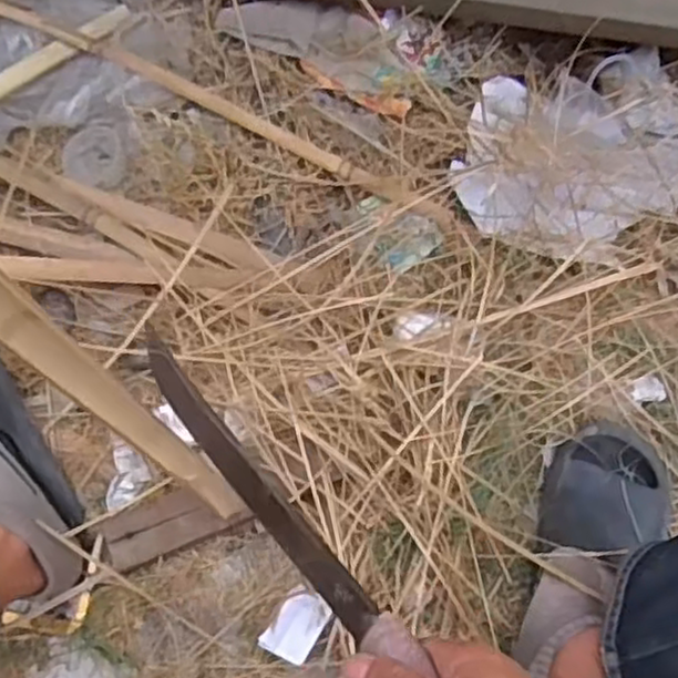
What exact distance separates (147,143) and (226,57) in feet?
0.479

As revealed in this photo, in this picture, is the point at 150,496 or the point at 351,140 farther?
the point at 351,140

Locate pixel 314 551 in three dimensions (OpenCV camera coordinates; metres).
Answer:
(-0.014, 0.119, 0.441)

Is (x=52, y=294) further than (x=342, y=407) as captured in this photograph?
Yes

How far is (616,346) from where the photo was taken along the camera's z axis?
32.50 inches

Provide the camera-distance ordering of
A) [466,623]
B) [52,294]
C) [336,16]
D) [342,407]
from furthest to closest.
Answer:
[336,16], [52,294], [342,407], [466,623]

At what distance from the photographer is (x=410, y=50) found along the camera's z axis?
3.202 ft

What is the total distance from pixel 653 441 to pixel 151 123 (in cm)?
62.0

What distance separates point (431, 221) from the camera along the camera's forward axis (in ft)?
2.917

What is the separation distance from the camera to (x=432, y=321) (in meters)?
0.833

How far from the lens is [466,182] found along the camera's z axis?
34.52 inches

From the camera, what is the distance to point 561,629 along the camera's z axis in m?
0.634

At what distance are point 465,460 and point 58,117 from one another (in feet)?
1.873

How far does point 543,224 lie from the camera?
858mm

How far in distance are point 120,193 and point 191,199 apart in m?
0.081

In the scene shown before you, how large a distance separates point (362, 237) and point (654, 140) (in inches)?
13.66

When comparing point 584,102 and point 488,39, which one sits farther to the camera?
point 488,39

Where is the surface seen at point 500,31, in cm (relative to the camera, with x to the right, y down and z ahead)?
(19.0, -35.6, 97.9)

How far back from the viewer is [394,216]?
89.2cm

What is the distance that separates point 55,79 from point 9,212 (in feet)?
0.573

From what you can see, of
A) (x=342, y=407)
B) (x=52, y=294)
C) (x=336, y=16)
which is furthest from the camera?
(x=336, y=16)

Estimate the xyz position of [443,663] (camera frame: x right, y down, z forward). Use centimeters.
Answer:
(5.2, 15.9, 38.0)

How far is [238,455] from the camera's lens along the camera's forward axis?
1.653 feet
